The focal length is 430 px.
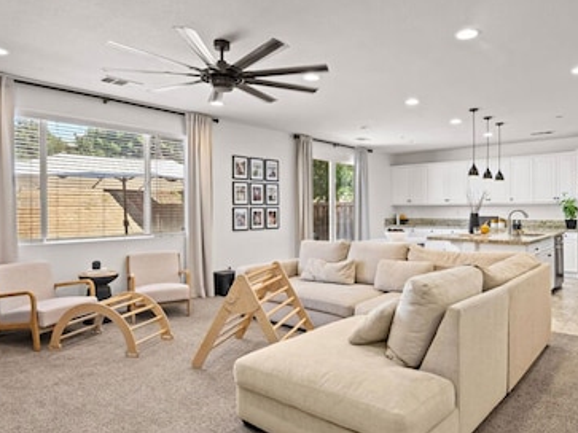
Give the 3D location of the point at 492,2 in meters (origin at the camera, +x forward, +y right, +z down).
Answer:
(2.70, 1.35, -1.41)

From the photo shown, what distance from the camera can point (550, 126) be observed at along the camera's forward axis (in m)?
6.48

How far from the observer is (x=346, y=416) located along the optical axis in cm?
185

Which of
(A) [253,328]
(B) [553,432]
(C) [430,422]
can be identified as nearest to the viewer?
(C) [430,422]

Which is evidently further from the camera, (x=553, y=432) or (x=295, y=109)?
(x=295, y=109)

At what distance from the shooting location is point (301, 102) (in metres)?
5.43

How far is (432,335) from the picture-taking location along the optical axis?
2.08 meters

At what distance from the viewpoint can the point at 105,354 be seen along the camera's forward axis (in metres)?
3.90

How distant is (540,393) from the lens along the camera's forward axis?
267cm

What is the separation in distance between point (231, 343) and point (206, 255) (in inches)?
94.5

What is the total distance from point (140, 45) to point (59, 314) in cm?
251

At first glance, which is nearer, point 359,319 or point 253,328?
point 359,319

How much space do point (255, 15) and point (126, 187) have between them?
3356 millimetres

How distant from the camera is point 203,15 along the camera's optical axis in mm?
3069

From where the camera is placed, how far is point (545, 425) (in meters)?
2.27

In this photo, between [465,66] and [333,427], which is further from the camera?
[465,66]

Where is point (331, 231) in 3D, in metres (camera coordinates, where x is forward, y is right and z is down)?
(8.62, 0.92, 0.31)

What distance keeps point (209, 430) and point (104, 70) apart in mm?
3511

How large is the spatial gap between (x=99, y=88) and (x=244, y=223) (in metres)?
2.73

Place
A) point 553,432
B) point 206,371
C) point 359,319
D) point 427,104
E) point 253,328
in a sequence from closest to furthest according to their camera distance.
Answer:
point 553,432
point 359,319
point 206,371
point 253,328
point 427,104

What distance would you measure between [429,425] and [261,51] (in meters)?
2.31

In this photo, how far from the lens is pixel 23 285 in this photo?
454 centimetres

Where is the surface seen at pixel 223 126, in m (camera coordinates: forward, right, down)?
(6.57, -0.92, -1.33)
